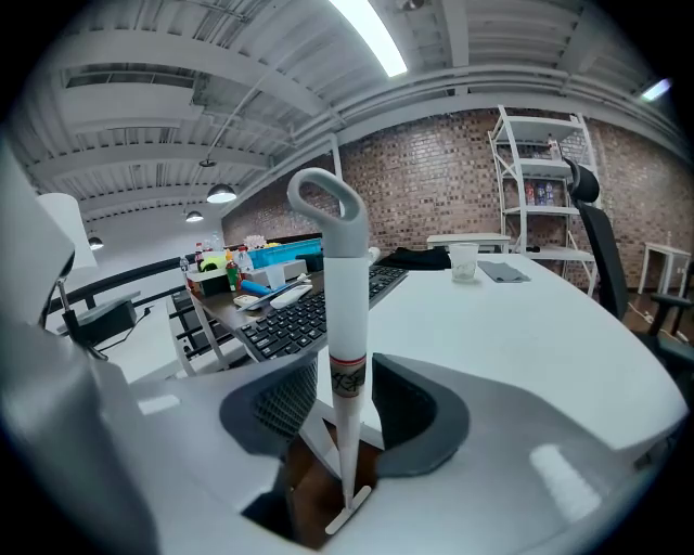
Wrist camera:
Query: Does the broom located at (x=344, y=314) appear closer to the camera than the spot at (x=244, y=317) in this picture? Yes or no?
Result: Yes
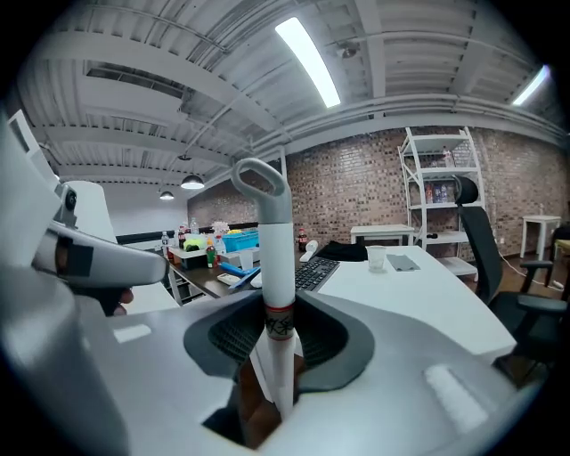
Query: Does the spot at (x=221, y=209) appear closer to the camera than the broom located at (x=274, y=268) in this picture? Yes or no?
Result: No
